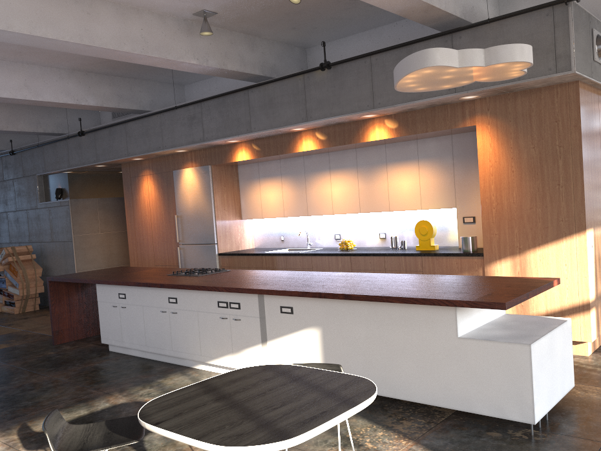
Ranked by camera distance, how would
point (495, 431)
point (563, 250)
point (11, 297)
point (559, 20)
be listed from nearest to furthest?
point (495, 431) < point (559, 20) < point (563, 250) < point (11, 297)

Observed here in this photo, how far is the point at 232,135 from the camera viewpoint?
8.01 m

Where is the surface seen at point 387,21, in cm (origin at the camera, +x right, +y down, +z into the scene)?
(111, -260, 729)

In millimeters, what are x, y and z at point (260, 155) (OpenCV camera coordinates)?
(-585, -1015, 8379)

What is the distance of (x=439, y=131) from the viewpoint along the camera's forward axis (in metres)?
6.52

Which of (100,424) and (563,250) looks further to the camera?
(563,250)

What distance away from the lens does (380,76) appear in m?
6.32

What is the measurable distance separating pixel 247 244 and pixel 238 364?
3.98 m

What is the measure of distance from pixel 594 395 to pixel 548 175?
2195 mm

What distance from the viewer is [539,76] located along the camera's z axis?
203 inches

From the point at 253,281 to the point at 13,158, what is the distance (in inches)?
356

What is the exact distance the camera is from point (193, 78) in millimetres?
9798

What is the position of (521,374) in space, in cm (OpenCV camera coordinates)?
(152, 102, 384)

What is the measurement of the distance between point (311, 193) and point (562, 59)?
4.23 meters

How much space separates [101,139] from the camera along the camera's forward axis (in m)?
10.3

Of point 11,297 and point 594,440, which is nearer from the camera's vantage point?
point 594,440

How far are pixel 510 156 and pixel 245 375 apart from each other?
4297 mm

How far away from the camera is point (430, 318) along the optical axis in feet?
14.1

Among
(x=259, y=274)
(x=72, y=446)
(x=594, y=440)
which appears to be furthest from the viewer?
(x=259, y=274)

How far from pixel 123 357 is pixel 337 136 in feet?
12.6

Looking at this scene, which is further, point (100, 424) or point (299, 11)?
point (299, 11)

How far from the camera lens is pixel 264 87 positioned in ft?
24.7

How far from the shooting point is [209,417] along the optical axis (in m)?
2.15
